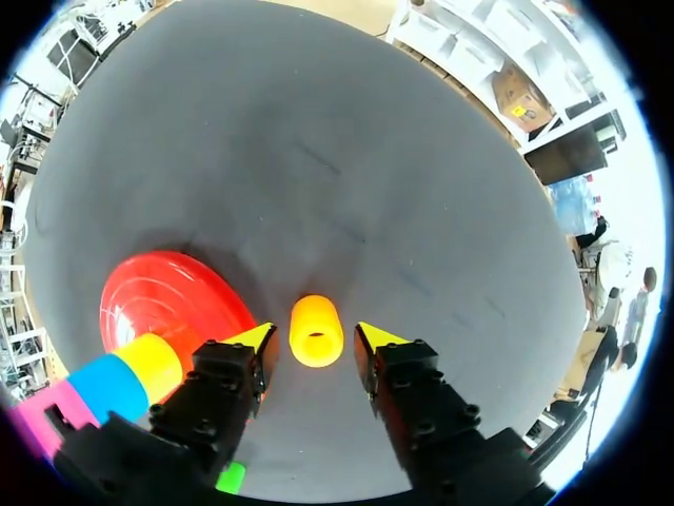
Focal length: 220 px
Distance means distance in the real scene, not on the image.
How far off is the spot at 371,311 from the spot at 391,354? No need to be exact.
About 8 cm
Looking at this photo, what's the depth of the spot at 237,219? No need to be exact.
About 15 cm
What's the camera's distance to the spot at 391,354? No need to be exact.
About 8 cm
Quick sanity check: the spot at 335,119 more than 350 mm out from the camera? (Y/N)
N
